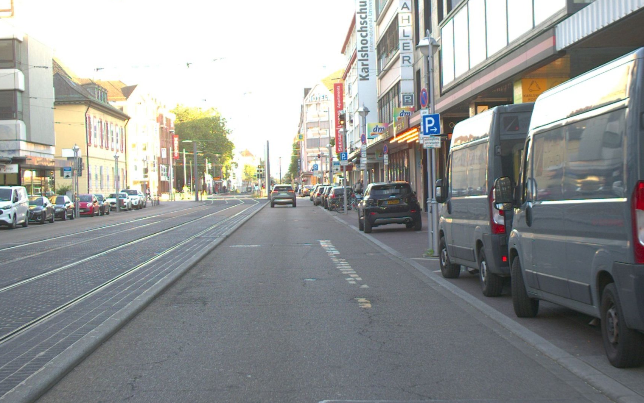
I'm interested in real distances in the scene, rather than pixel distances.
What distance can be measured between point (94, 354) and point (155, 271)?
34.3 ft

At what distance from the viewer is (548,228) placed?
13.0 metres

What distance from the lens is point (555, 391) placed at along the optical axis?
9.60 metres

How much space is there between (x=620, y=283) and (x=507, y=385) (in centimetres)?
150

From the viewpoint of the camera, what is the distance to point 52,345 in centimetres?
1175

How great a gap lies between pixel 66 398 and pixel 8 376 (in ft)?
2.64

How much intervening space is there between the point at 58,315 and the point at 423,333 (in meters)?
4.32

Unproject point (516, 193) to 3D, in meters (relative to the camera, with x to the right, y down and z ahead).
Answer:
(2.09, -0.09, 13.93)

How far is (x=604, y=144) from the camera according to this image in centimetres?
1062

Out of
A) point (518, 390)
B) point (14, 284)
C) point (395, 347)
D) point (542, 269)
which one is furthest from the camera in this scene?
point (14, 284)

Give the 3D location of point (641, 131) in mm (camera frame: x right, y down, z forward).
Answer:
(2327, -506, 9455)

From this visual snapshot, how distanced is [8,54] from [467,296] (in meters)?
61.1

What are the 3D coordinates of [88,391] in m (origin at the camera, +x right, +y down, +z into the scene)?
(-1.74, 1.40, 9.64)

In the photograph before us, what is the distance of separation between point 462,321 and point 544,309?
92 cm

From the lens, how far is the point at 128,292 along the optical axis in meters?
17.5

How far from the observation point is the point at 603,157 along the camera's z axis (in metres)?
10.8

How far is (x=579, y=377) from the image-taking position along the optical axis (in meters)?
10.3

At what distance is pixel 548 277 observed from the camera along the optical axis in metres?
13.0

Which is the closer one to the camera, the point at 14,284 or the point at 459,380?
the point at 459,380

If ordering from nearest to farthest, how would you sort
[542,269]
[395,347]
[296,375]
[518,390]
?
[518,390] < [296,375] < [395,347] < [542,269]

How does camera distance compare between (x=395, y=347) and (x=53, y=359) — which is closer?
(x=53, y=359)

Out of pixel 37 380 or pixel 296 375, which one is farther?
pixel 296 375

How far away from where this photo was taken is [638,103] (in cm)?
969
